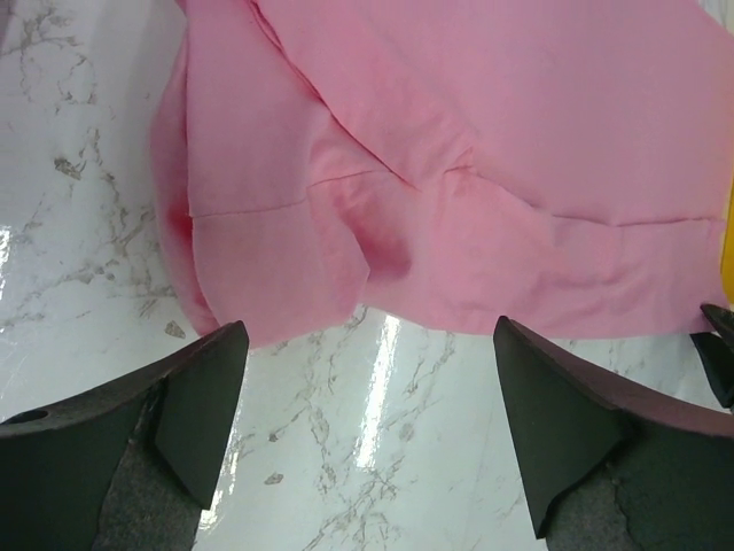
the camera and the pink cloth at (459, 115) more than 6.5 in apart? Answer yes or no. yes
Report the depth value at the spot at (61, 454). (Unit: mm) 62 mm
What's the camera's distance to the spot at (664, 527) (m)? 0.07 m
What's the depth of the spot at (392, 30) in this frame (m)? 0.27 m
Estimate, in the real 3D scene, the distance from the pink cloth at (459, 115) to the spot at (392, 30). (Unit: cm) 7 cm
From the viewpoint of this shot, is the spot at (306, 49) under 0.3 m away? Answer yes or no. yes
